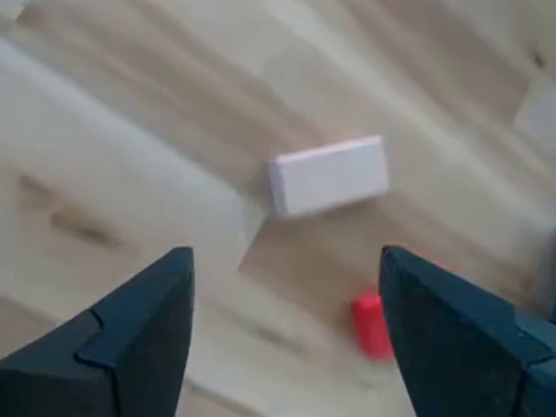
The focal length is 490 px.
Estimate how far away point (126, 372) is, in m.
0.063
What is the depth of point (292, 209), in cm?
24.4
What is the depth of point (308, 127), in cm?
26.0
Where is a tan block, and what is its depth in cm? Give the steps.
Location: (328, 177)
Edge pixels: (322, 147), (335, 208)
Apparent size = sqrt((335 - 322)**2 + (208 - 147)**2) = 62 px
Actual size ~ 3.2 cm
Depth = focal length * actual size / apparent size = 490 * 3.2 / 62 = 25.3 cm
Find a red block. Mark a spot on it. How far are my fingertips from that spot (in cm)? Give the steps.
Where the fingertips would meet: at (293, 266), depth ~ 10.9 cm
Red block: at (369, 324), depth ~ 25.7 cm
Forward = object depth - fingertip depth = 25.7 - 10.9 = 14.8 cm
Right of the fingertips ~ 5.4 cm
Down from the fingertips ~ 5.5 cm
Straight-line distance = sqrt(forward**2 + right**2 + down**2) = sqrt(14.8**2 + 5.4**2 + 5.5**2) = 16.7 cm
